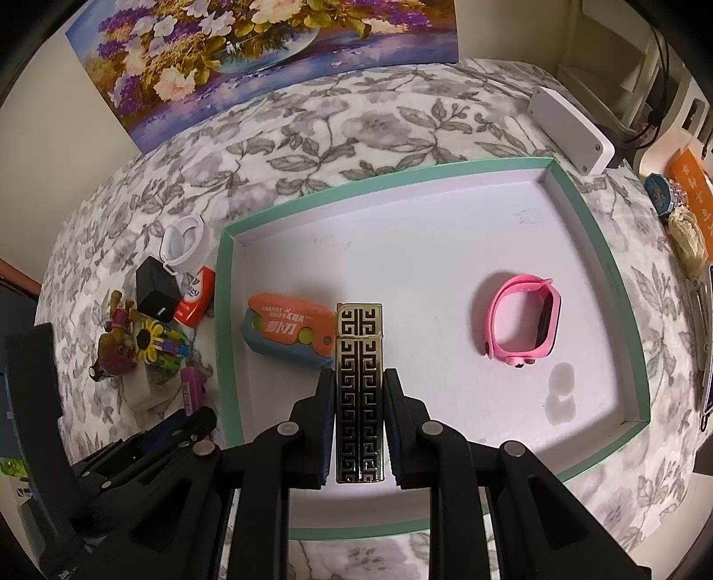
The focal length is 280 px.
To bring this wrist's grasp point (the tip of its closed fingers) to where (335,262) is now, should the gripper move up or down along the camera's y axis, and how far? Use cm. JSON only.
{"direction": "up", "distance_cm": 6.9}

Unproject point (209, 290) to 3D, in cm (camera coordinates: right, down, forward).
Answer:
(-12.1, -1.4, 20.4)

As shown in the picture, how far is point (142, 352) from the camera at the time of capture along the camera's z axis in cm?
17.1

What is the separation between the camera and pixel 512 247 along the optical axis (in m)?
0.179

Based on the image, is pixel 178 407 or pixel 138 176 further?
pixel 138 176

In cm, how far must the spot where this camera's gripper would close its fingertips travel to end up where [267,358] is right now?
8.7

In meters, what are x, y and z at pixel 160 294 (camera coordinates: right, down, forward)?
(-0.166, -0.011, 0.191)

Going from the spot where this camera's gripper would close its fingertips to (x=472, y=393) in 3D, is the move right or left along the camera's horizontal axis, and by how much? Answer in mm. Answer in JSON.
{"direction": "right", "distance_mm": 73}

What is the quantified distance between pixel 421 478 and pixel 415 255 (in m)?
0.154

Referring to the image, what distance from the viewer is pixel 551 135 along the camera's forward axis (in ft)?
0.661

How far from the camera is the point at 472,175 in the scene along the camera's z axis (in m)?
0.186

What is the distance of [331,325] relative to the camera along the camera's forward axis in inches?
6.42

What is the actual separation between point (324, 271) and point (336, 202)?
0.054 m

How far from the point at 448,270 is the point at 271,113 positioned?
31.0 centimetres

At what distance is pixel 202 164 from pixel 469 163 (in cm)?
29.2

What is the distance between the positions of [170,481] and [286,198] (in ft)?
0.757

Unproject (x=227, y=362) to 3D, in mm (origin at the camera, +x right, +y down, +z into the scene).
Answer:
(-88, 38, 172)

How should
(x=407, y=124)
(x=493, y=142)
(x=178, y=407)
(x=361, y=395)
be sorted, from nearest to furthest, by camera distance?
(x=361, y=395), (x=178, y=407), (x=493, y=142), (x=407, y=124)

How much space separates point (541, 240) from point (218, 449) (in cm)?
23.7

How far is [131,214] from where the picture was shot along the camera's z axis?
0.296 metres

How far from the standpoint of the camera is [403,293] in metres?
0.184

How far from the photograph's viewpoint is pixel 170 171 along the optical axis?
0.302 meters

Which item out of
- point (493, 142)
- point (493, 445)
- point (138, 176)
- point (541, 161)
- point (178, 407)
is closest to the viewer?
point (493, 445)

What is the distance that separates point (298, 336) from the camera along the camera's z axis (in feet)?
0.548

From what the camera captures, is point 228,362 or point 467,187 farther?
point 467,187

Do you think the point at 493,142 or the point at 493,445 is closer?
the point at 493,445

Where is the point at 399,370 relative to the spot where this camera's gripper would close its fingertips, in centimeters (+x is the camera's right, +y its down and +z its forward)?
(2.7, 0.4, 4.0)
